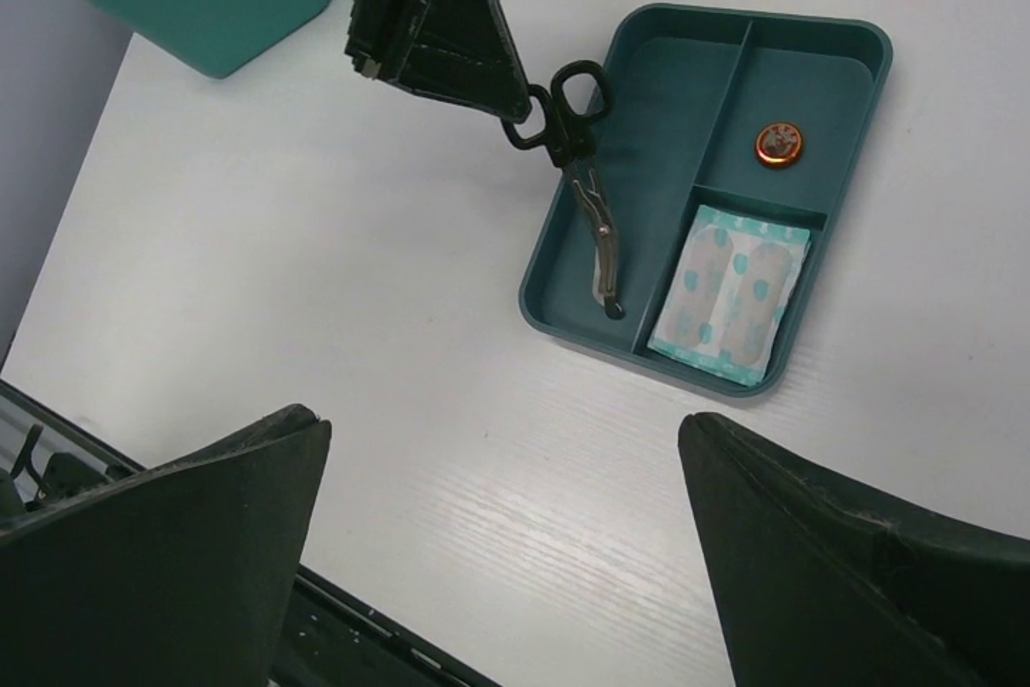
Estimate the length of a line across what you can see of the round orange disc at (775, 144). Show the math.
Real span ≈ 2.5 cm
Edges: (756, 144), (803, 144)
Apparent span = 803 − 756 = 47 px
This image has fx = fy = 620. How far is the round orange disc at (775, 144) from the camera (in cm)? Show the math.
Distance from the camera = focal length × real span / apparent span = 620 × 2.5 / 47 = 33.0 cm
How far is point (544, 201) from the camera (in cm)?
41.3
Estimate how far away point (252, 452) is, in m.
0.11
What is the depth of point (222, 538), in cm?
9.6
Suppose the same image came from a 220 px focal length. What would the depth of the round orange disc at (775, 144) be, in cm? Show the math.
Distance from the camera = focal length × real span / apparent span = 220 × 2.5 / 47 = 11.7 cm
